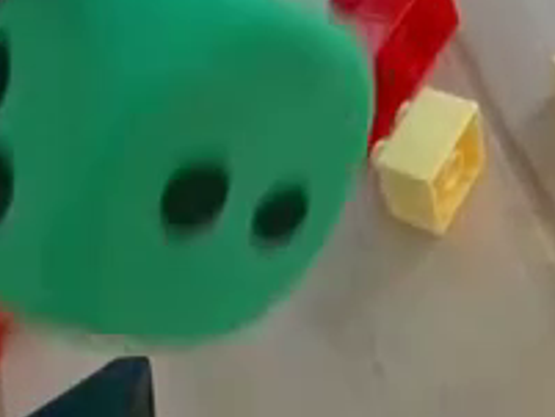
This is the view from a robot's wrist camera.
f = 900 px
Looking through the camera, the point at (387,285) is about 286mm away.
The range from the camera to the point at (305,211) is 188mm.
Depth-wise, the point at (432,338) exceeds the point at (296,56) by 100mm.
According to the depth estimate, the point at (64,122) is 166mm from the camera.
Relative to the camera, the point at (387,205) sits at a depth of 294mm.
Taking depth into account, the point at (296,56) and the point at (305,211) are 33mm apart.
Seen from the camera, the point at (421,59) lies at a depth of 320mm.
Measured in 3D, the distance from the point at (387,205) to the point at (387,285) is 27mm.
